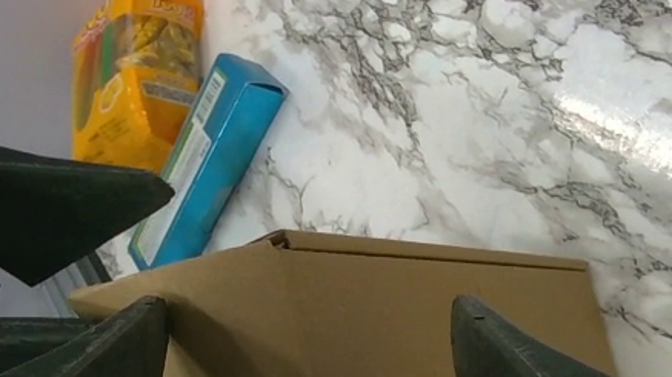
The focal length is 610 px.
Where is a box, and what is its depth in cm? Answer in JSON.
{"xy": [239, 102], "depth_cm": 42.5}
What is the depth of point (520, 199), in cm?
30.8
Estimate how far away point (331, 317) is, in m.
0.140
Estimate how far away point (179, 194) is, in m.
0.461
